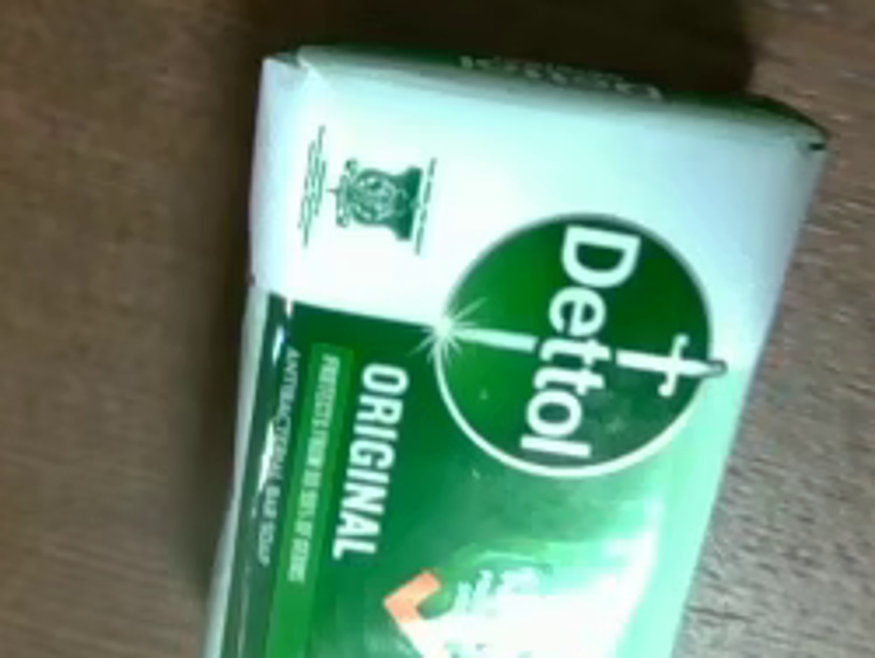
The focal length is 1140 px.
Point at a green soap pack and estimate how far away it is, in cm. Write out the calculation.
Position in the image: (526, 222)
Endpoints: (238, 404), (726, 456)
Apparent size = sqrt((726 - 238)^2 + (456 - 404)^2) = 491 px
Actual size: about 5.2 cm
Depth = focal length * actual size / apparent size = 1140 * 5.2 / 491 = 12.1 cm
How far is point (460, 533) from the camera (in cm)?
12.3
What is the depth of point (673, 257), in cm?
11.3
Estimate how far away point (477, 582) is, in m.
0.12
